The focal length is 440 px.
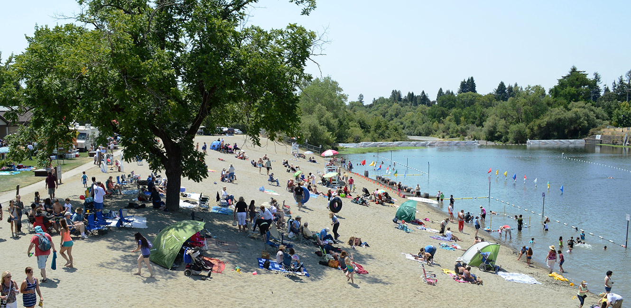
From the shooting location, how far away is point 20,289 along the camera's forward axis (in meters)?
8.62

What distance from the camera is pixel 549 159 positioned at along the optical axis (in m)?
67.8

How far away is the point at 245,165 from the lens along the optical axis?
38.2 meters

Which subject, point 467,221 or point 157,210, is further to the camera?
point 467,221

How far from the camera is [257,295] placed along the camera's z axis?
483 inches

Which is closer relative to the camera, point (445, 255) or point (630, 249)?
point (445, 255)

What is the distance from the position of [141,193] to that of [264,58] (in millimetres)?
8327

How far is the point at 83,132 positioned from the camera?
38.3 m

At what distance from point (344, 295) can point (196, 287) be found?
436 centimetres

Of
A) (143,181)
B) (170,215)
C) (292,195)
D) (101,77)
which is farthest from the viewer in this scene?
(292,195)

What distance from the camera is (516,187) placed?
44.0 meters

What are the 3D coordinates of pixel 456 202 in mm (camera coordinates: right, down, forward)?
(11587, 3967, 36594)

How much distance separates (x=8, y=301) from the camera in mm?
8289

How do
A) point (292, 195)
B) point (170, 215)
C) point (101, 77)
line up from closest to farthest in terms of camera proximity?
point (101, 77) → point (170, 215) → point (292, 195)

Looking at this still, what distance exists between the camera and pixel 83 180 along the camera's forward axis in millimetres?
22250

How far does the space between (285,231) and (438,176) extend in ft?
117

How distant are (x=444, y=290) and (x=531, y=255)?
323 inches

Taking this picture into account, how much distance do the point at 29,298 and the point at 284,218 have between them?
12975 millimetres

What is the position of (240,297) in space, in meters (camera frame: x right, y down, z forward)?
(-2.02, 3.87, 11.98)

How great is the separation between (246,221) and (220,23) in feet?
25.2

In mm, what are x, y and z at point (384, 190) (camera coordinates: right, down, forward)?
(5734, 3075, 37156)

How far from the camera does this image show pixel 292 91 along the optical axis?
1698cm
